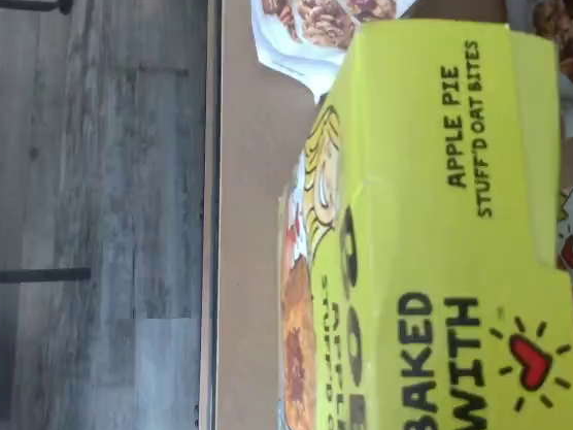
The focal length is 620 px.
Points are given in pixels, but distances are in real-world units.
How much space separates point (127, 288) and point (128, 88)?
1.107 feet

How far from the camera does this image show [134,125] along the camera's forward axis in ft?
3.409

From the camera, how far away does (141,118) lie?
104.4 centimetres

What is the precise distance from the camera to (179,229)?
100.6cm

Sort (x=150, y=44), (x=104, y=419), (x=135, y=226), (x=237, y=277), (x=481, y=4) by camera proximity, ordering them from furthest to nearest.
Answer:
(x=150, y=44) > (x=135, y=226) > (x=104, y=419) > (x=481, y=4) > (x=237, y=277)

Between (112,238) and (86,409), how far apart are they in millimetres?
260

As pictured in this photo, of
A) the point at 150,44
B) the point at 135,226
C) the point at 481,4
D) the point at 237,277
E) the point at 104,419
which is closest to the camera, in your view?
the point at 237,277

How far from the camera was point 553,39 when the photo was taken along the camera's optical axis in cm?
28.8

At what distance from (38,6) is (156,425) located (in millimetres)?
719

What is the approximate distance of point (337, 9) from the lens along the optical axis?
9.47 inches

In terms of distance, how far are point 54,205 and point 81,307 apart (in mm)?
169

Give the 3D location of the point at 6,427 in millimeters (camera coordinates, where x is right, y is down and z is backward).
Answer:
(-405, 307, -899)

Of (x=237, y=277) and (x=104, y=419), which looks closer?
(x=237, y=277)

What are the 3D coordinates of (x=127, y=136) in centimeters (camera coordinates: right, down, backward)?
(-26.3, -12.9, -103.3)

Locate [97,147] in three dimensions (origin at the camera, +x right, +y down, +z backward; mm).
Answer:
(-308, -109, -1020)

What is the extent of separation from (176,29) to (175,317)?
497mm

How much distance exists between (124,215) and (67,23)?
1.148 feet

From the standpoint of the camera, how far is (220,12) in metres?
0.319

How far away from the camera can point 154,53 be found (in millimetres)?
1077

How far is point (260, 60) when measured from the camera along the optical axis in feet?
0.987

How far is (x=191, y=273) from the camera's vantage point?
99.2cm

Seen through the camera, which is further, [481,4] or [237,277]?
[481,4]

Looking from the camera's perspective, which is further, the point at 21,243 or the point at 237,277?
the point at 21,243
